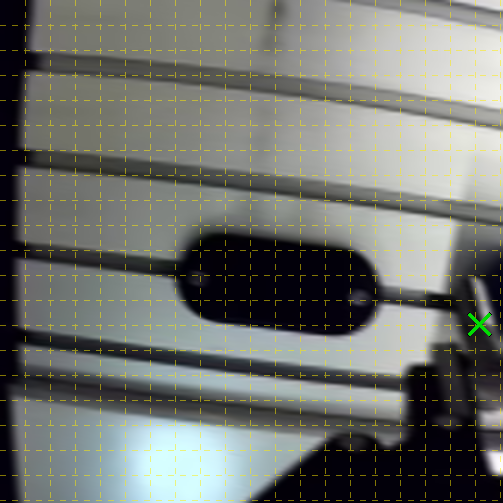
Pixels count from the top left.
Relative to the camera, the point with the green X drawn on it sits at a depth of 7.4 in.
